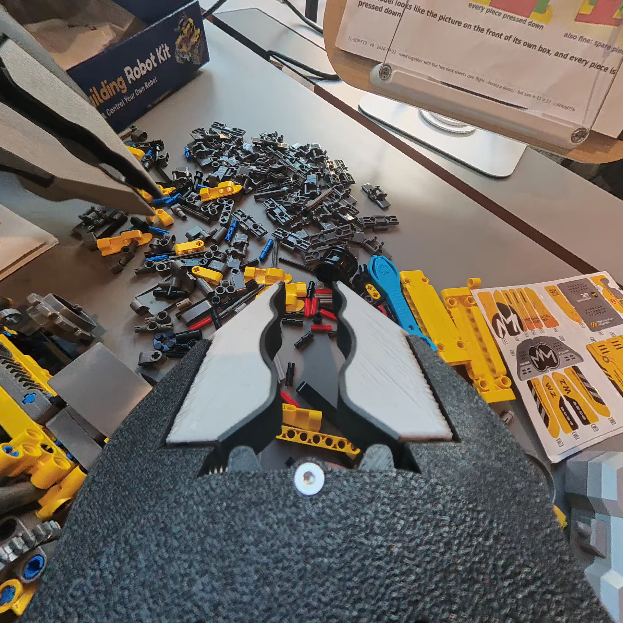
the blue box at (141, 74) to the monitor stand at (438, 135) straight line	359 mm
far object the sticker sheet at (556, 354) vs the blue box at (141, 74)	the blue box
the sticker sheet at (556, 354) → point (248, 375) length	260 mm
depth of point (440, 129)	357 mm
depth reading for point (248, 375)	79 mm
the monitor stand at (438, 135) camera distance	350 mm
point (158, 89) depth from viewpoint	304 mm
